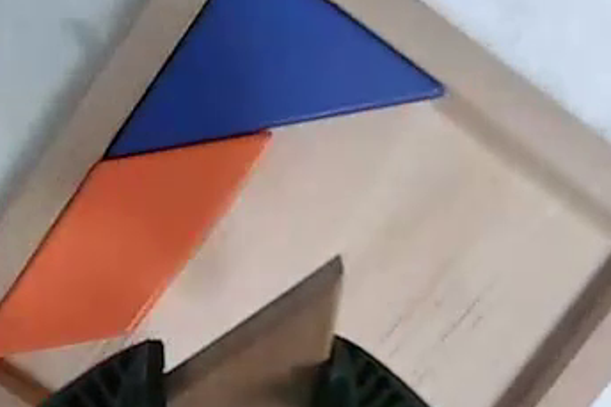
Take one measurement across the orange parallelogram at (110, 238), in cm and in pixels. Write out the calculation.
Actual span ~ 2.6 cm
Endpoints: (67, 206), (169, 283)
Span in pixels = sqrt((169 - 67)**2 + (283 - 206)**2) = 128 px
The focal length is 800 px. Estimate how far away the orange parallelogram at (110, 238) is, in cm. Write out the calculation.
Distance = focal length * actual span / span in pixels = 800 * 2.6 / 128 = 16.2 cm
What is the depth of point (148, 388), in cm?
11.6
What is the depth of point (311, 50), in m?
0.159
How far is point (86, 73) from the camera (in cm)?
16.0
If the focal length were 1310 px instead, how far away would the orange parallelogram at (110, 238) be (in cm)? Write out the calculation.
Distance = focal length * actual span / span in pixels = 1310 * 2.6 / 128 = 26.6 cm
